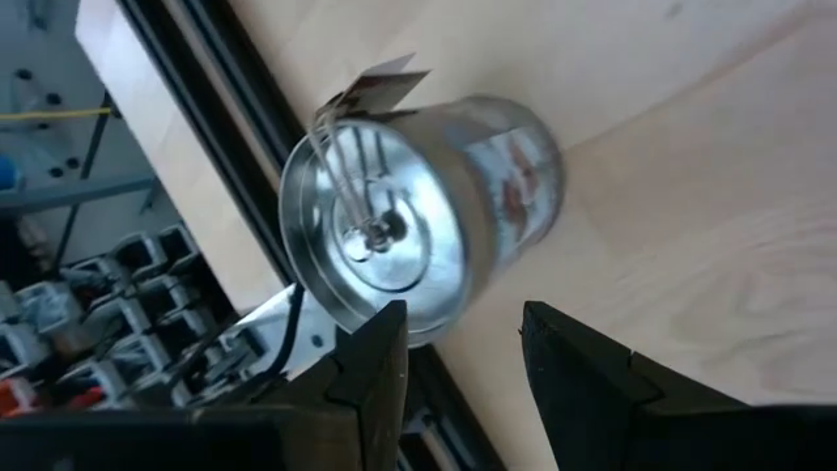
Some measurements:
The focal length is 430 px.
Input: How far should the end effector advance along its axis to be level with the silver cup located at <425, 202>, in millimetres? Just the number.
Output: 24
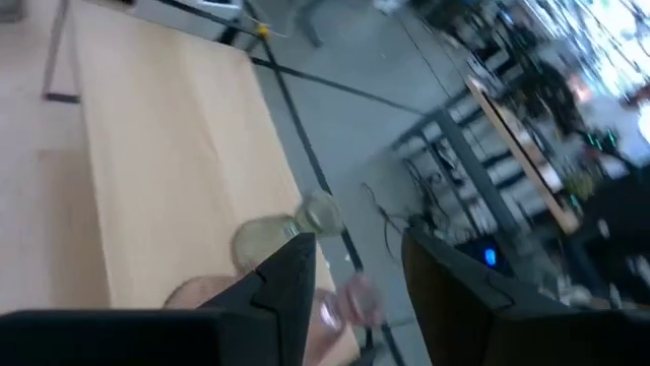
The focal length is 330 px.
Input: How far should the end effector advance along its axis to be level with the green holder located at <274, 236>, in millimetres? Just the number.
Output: 150
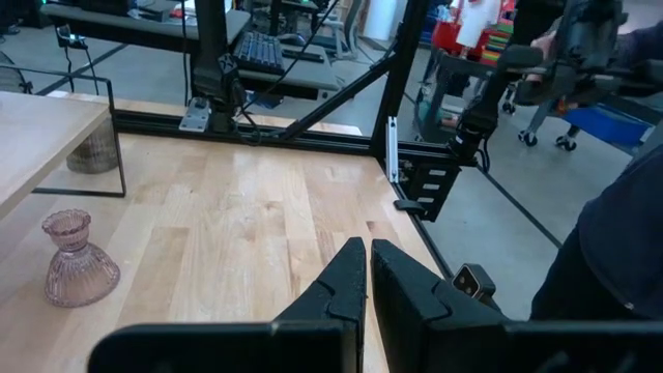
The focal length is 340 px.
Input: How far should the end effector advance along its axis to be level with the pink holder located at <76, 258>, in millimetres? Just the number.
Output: 204
